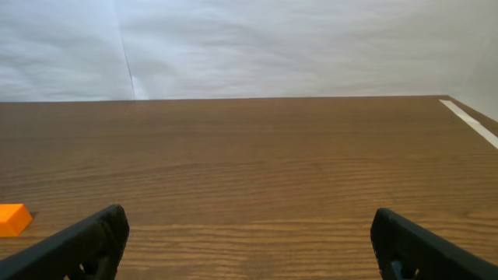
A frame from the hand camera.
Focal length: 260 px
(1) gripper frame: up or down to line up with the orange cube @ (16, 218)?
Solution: It's down in the gripper's frame.
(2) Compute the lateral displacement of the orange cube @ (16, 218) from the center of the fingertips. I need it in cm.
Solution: Best guess: 27.1 cm left.
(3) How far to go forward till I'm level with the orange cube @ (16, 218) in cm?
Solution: About 13.9 cm, forward only.
